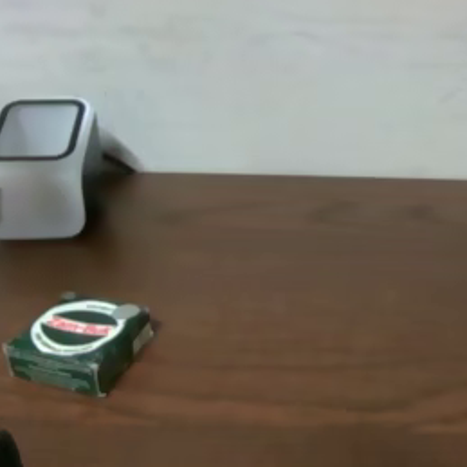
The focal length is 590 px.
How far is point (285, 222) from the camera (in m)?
0.523
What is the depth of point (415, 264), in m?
0.467
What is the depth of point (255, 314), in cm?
40.3
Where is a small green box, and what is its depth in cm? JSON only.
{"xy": [74, 350], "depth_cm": 32.8}
